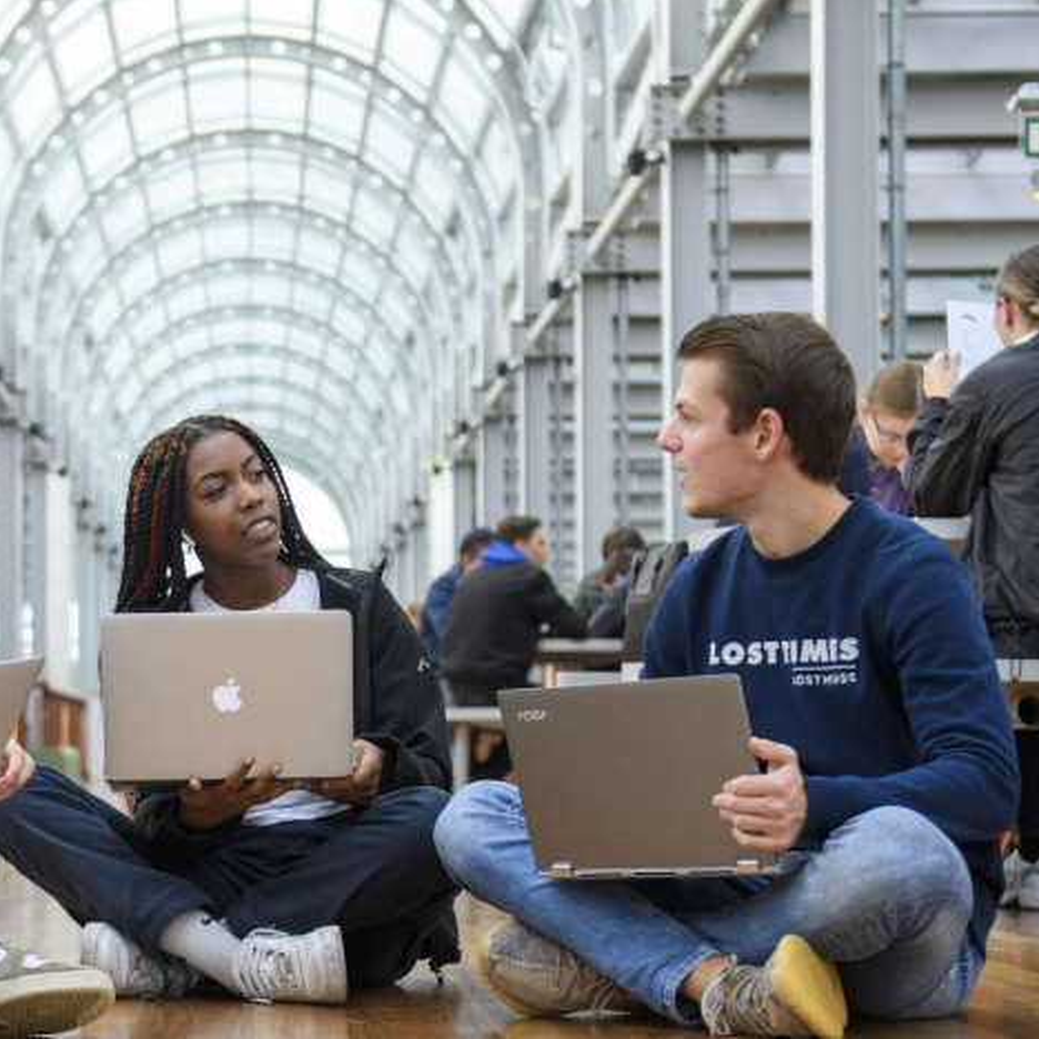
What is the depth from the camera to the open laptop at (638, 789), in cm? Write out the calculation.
Edge pixels: (512, 772), (757, 772)
Actual span parallel to the image plane ≈ 33.9 cm
Span in pixels = 757 - 512 = 245 px
Focal length ≈ 2240 px
Depth = focal length × actual span / span in pixels = 2240 × 33.9 / 245 = 309.9 cm
